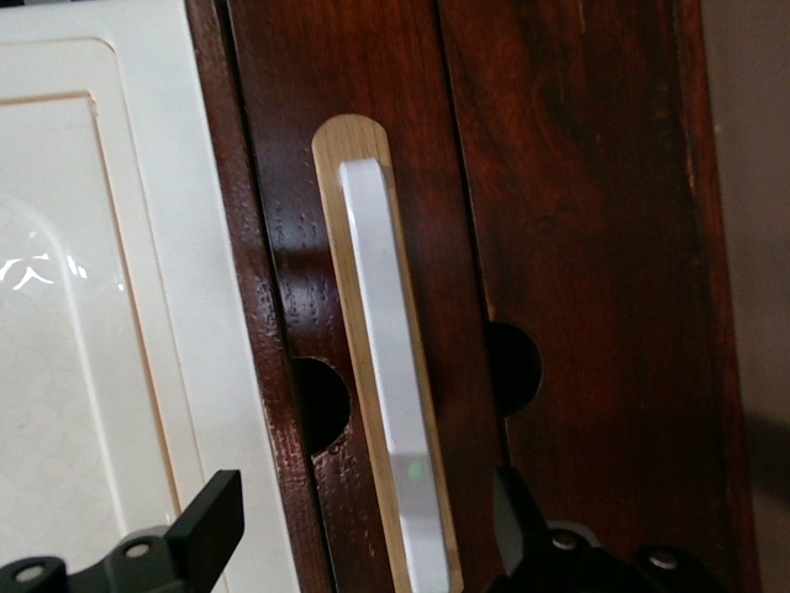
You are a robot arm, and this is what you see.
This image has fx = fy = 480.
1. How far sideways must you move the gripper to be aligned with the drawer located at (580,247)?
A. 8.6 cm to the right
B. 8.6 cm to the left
A
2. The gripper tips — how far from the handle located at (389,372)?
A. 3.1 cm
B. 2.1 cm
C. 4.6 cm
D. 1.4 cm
A
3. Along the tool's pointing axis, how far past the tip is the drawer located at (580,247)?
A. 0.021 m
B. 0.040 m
B
